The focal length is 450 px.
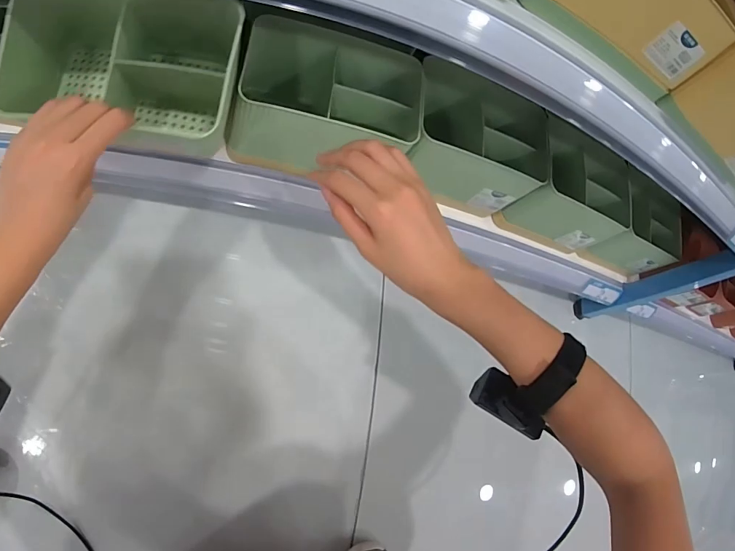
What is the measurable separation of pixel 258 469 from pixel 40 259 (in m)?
0.37

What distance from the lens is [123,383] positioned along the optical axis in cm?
44.2

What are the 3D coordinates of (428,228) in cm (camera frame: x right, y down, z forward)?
(4.3, -3.2, 30.6)

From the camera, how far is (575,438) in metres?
0.29

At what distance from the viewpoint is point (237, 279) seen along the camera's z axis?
1.759ft

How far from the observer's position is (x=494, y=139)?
1.579 ft

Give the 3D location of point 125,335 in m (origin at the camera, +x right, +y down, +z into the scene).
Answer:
(-0.276, 0.069, 0.460)

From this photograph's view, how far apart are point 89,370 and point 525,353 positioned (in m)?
0.45

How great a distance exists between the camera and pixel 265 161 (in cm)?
42.5

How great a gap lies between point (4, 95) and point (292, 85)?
0.949 ft

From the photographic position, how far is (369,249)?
315mm

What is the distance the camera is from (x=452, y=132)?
51.0 centimetres

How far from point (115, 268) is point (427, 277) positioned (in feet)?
1.25

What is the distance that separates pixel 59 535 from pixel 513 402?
497 mm

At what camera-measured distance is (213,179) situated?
1.425ft

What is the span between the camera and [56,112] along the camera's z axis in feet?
0.66

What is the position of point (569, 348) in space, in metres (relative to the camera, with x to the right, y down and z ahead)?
(0.150, 0.048, 0.299)

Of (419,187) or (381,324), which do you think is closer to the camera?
(419,187)

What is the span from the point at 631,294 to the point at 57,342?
85.1 cm

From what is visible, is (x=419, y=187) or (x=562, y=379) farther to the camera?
(x=419, y=187)
